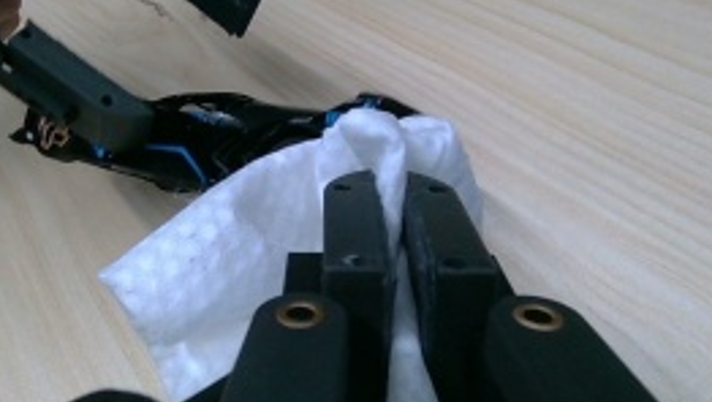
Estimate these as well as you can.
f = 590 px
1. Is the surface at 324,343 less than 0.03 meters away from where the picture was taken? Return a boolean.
false
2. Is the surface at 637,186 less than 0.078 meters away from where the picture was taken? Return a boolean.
false
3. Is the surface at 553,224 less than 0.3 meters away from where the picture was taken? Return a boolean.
true
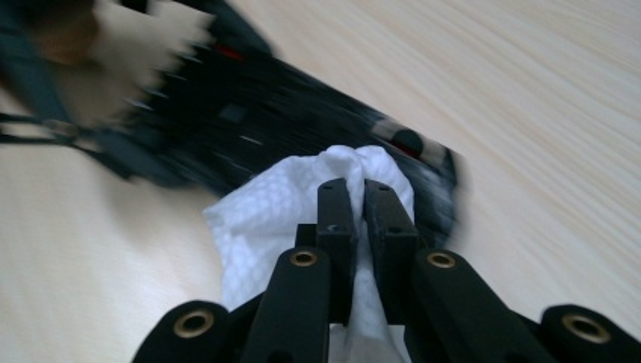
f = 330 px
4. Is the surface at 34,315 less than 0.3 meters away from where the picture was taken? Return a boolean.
true
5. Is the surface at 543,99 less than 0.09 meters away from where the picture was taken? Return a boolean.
false
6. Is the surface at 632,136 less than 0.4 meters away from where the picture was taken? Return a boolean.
true
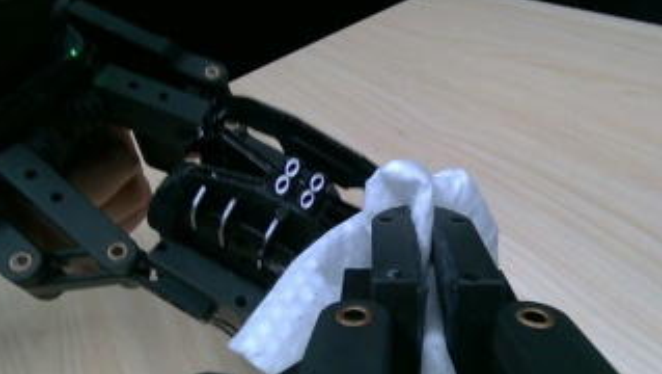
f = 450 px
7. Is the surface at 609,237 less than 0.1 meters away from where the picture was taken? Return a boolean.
false
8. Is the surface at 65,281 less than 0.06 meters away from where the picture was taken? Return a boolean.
false
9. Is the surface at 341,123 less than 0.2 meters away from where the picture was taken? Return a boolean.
false
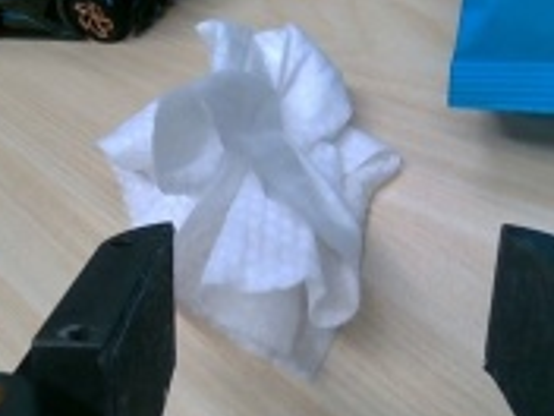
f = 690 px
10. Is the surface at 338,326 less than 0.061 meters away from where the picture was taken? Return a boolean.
false
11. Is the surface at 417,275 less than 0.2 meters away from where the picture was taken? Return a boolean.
true
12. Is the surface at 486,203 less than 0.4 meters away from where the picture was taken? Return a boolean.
true
